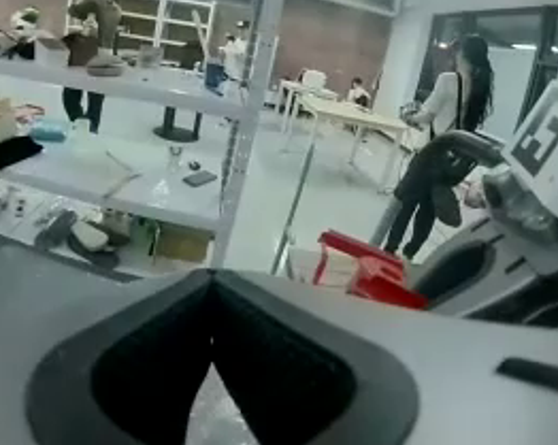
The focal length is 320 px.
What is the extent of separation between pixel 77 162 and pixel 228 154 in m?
0.74

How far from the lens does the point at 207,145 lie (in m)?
3.56

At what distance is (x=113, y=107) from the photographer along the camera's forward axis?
3.77 meters

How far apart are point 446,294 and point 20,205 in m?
1.86

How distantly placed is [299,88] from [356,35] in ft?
4.81

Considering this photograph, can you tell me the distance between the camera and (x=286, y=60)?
475.3 cm

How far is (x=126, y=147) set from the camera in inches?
56.38

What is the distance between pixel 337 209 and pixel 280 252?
178.5cm

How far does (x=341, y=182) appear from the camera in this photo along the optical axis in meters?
3.55

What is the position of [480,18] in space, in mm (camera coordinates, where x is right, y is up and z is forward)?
(3223, 2768, 3988)

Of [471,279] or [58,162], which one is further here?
[58,162]

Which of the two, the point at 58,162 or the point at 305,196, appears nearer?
the point at 58,162

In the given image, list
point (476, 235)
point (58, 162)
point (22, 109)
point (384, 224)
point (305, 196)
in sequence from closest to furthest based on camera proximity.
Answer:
point (476, 235) < point (384, 224) < point (58, 162) < point (22, 109) < point (305, 196)

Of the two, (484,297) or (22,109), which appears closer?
(484,297)

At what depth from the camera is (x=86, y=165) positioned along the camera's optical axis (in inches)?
46.12

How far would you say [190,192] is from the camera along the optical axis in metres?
1.26

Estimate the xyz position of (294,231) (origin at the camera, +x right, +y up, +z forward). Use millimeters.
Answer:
(117, -64, 2473)

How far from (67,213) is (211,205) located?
809mm

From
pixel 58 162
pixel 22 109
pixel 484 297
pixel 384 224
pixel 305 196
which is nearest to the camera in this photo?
pixel 484 297

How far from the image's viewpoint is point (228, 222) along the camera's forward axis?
1166 mm

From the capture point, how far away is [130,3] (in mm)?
4310

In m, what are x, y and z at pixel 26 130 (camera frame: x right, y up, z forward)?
(-1.179, 0.361, 1.181)

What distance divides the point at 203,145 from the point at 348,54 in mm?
2961
